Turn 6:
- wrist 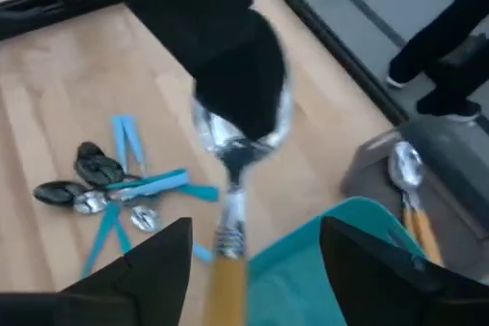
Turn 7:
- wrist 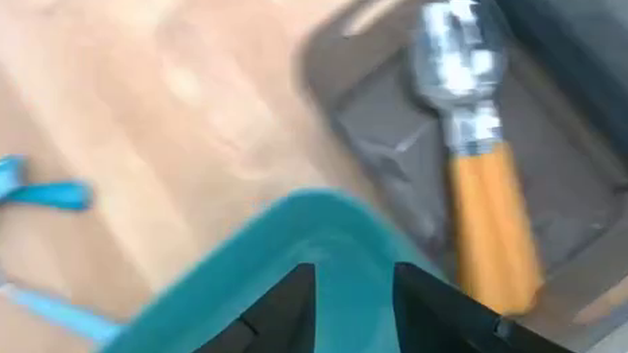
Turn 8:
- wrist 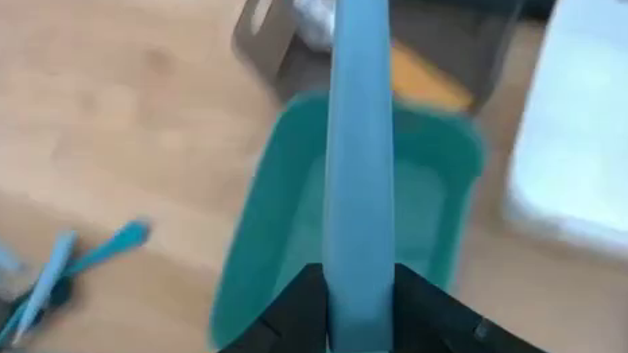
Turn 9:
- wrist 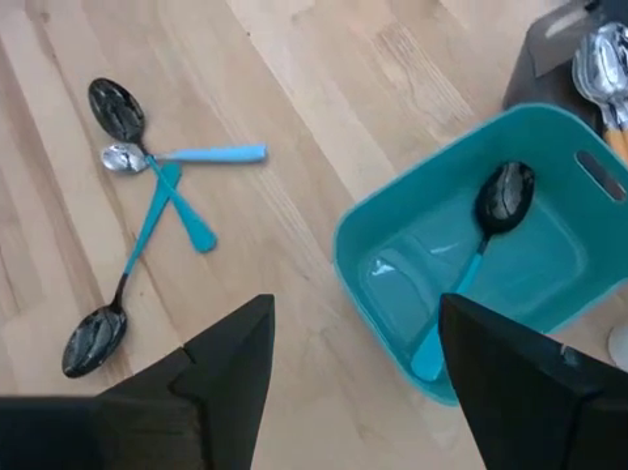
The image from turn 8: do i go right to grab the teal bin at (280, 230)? no
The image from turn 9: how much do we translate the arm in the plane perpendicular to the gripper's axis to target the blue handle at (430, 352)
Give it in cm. Slide 6.9 centimeters right and 12.3 centimeters down.
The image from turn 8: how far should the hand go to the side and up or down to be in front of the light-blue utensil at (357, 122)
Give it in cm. 0.0 centimeters right and 3.9 centimeters up, then it's aligned.
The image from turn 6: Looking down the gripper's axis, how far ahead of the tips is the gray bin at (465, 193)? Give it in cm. Roughly 29.4 centimeters.
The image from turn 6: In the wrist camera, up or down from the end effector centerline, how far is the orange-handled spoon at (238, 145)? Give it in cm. Approximately 2.2 centimeters up.
